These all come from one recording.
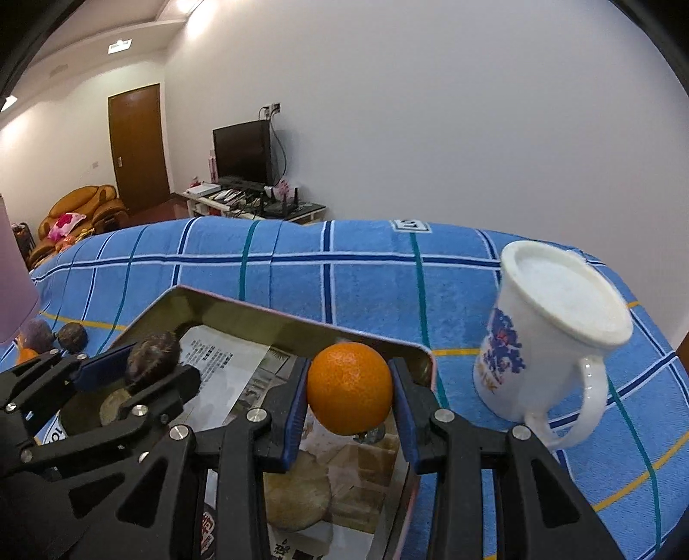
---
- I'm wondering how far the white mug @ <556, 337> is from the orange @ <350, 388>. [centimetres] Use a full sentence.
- The vector from the orange @ <350, 388> to the white mug @ <556, 337> has a length of 9.9 centimetres.
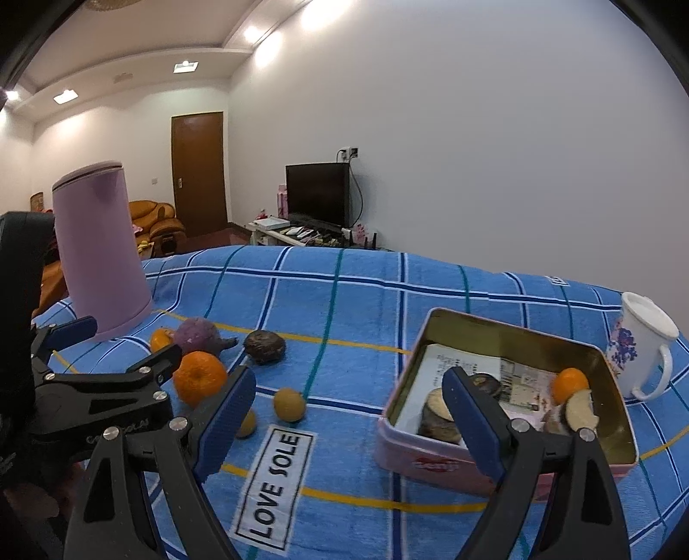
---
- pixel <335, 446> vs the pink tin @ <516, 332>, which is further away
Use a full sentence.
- Of pixel <335, 446> and the pink tin @ <516, 332>, the camera is farther from the pink tin @ <516, 332>.
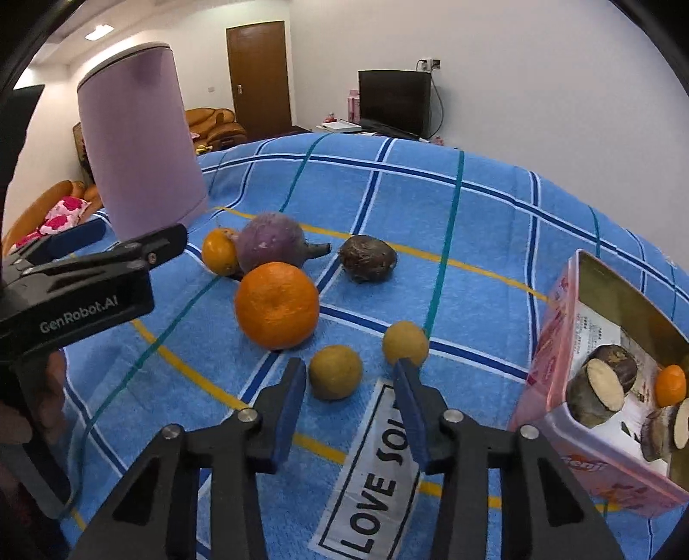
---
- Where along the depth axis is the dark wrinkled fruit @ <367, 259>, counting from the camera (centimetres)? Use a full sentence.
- The depth of the dark wrinkled fruit @ <367, 259> is 17.0 centimetres.
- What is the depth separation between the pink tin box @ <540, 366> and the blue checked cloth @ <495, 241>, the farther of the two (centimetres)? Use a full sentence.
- Relative to the camera, the blue checked cloth @ <495, 241> is deeper than the pink tin box @ <540, 366> by 8.1 centimetres.
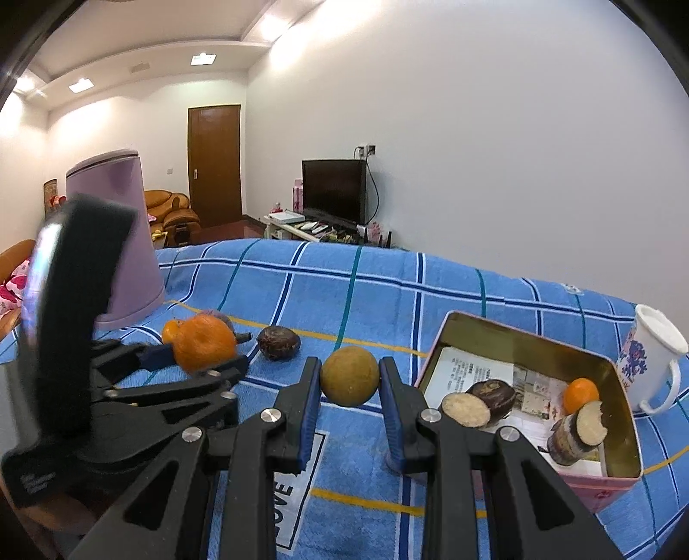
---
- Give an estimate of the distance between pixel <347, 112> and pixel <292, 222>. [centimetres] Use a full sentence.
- Going straight from pixel <347, 112> to pixel <292, 222> covers 102.5 centimetres.
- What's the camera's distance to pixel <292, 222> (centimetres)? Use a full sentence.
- Relative to the camera, pixel <292, 222> sits at a depth of 212.7 centimetres.
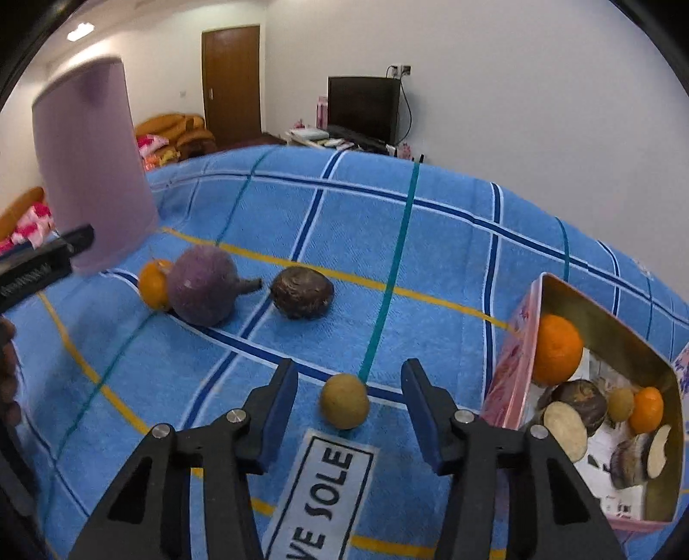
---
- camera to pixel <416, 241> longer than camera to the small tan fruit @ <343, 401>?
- Yes.
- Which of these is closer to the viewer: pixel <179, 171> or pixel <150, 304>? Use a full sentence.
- Comparing how far pixel <179, 171> and pixel <150, 304> are from the camera, the nearer is pixel <150, 304>.
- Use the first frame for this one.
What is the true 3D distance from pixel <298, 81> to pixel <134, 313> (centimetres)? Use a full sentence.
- As the crow flies, pixel <298, 81> to pixel <134, 313> is 158.2 centimetres.
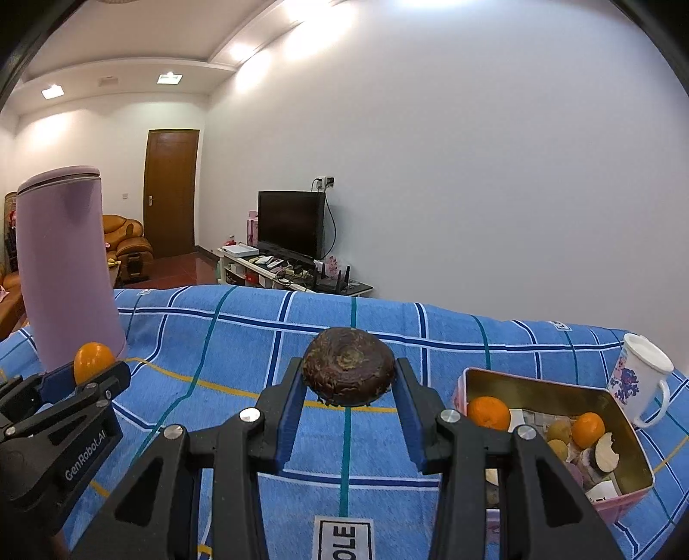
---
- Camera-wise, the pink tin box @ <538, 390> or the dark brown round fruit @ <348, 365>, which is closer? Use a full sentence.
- Of the dark brown round fruit @ <348, 365> and the pink tin box @ <538, 390>, the one nearer the lens is the dark brown round fruit.
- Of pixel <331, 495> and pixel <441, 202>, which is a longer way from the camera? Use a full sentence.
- In this photo, of pixel <331, 495> and pixel <441, 202>, the more distant one is pixel <441, 202>.
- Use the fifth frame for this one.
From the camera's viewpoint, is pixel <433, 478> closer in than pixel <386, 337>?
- Yes.
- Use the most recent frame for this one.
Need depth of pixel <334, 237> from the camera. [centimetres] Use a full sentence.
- From the lens, pixel <334, 237> is about 175.0 centimetres away.
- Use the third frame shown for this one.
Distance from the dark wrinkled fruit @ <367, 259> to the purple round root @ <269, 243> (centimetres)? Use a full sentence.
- The distance separating the purple round root @ <269, 243> and the dark wrinkled fruit @ <367, 259> is roughly 6.3 centimetres.
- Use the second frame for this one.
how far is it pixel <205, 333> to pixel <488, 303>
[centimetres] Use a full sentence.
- Pixel <205, 333> and pixel <488, 303> sit about 30.0 centimetres from each other.
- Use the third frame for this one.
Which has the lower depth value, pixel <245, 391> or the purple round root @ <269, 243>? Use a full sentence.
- Between the purple round root @ <269, 243> and pixel <245, 391>, the nearer to the camera turns out to be pixel <245, 391>.
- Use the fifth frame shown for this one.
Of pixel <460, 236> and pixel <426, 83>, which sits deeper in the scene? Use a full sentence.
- As for pixel <460, 236> and pixel <426, 83>, the farther away is pixel <426, 83>.
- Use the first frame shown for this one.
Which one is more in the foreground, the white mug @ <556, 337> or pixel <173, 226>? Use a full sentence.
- Out of the white mug @ <556, 337> and pixel <173, 226>, closest to the camera is the white mug @ <556, 337>.
